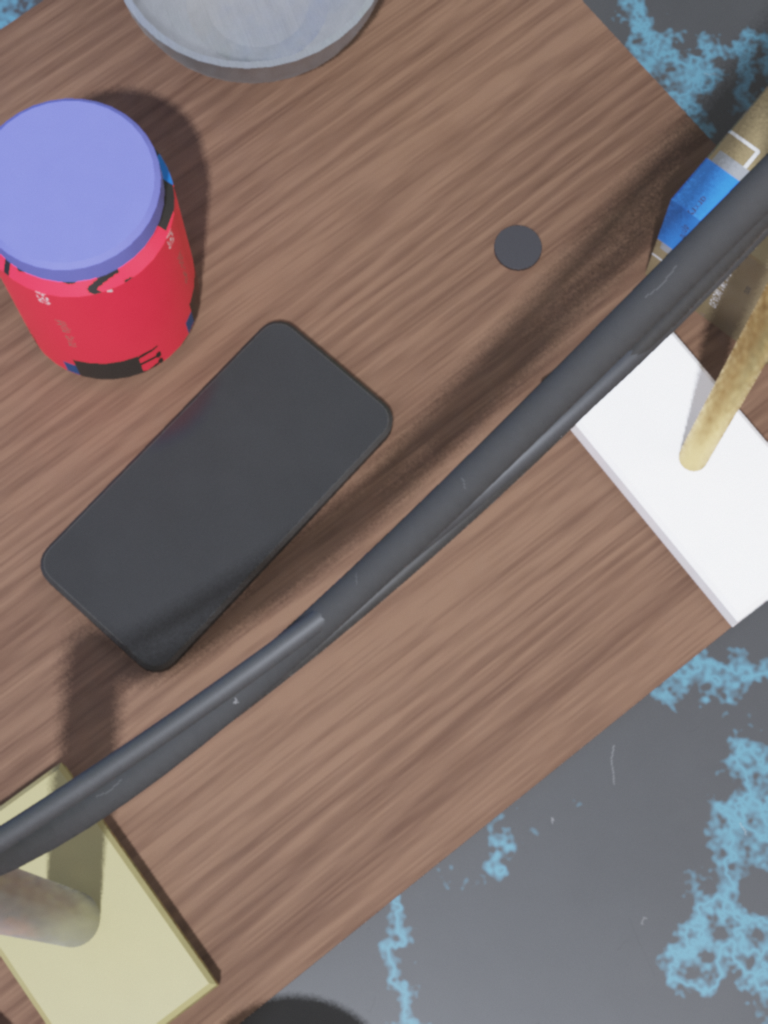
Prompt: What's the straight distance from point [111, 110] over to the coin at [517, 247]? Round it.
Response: About 8 inches.

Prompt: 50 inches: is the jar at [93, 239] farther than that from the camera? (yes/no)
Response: No.

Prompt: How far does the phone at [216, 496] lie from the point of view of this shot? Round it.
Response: About 28 inches.

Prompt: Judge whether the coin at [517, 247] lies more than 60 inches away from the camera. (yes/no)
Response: No.

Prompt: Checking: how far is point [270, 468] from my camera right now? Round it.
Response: About 29 inches.

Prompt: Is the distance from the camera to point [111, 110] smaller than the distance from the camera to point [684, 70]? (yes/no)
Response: Yes.

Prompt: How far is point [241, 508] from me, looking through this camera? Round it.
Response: About 28 inches.

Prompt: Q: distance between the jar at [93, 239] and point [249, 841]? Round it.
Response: About 9 inches.

